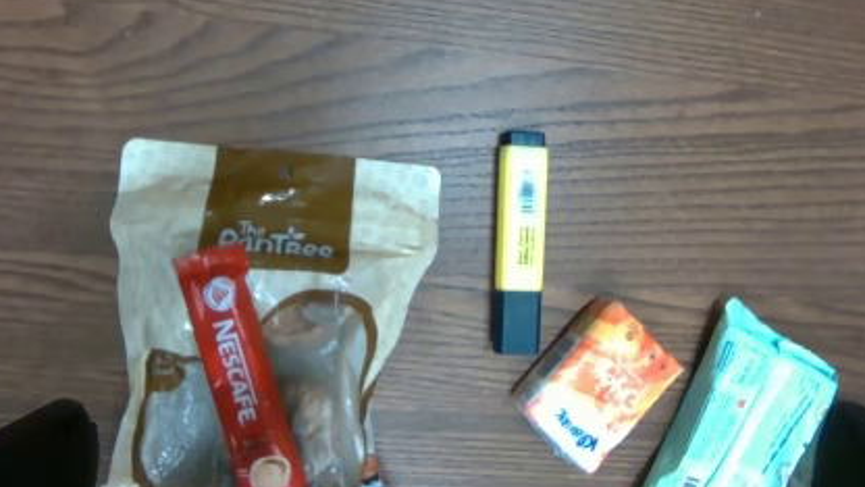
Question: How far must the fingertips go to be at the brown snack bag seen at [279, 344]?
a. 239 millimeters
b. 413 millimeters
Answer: a

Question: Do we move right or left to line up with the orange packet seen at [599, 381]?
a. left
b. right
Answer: b

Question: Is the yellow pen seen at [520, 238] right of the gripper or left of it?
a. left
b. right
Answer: b

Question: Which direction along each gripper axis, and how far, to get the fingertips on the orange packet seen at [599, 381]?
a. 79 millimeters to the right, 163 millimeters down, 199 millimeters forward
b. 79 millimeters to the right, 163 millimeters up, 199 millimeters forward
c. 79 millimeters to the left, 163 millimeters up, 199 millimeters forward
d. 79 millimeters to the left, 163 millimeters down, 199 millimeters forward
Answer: a

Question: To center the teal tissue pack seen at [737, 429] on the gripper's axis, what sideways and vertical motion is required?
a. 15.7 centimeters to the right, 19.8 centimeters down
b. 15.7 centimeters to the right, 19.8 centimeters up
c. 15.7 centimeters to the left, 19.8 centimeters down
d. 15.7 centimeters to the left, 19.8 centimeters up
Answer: a

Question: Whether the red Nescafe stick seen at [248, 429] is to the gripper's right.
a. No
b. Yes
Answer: a

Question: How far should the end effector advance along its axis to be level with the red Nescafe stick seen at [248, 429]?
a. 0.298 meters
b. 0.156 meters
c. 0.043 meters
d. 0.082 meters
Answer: b

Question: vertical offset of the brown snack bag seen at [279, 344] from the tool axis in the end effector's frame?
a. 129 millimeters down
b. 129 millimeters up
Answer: a

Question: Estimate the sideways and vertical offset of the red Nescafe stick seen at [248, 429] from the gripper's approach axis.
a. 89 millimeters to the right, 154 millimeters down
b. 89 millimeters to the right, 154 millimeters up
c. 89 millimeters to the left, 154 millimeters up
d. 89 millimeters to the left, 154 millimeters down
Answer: d

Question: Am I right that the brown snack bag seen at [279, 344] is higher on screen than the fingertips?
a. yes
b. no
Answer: a

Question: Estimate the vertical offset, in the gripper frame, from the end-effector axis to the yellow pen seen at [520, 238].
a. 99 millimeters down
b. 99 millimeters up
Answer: a

